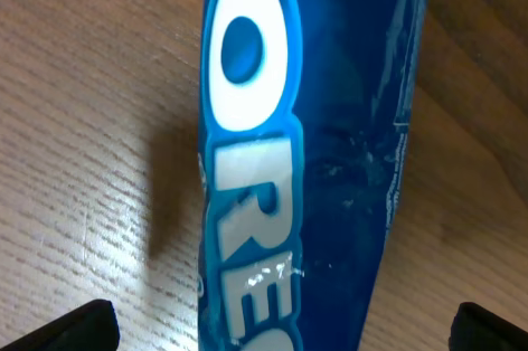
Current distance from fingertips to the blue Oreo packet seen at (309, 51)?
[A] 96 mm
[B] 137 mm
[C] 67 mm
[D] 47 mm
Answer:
C
